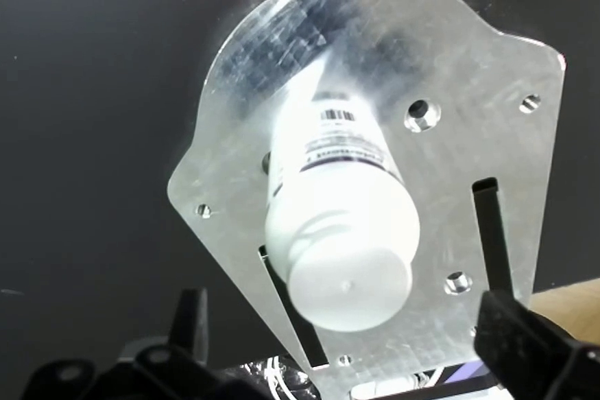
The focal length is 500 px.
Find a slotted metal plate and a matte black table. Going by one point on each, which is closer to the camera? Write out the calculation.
Slotted metal plate: at (516, 137), depth ≈ 23.2 cm
Matte black table: at (14, 172), depth ≈ 27.9 cm
Comparison: 23.2 < 27.9
Answer: slotted metal plate
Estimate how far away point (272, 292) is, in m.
0.30
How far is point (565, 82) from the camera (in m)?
0.23
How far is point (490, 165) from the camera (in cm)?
24.1
